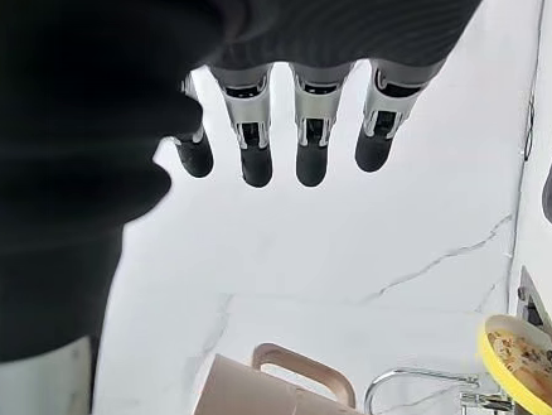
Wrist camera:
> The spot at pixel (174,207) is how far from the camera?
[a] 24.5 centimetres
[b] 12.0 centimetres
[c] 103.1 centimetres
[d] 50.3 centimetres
[c]
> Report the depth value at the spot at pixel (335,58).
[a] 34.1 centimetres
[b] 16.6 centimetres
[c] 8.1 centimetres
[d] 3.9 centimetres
[c]
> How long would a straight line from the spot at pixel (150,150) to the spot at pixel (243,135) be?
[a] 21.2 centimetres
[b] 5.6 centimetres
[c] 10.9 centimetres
[c]
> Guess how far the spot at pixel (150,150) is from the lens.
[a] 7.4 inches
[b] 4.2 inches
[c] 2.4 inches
[c]
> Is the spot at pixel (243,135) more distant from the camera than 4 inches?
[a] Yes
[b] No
[a]
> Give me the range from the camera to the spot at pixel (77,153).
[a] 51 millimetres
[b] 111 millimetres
[a]
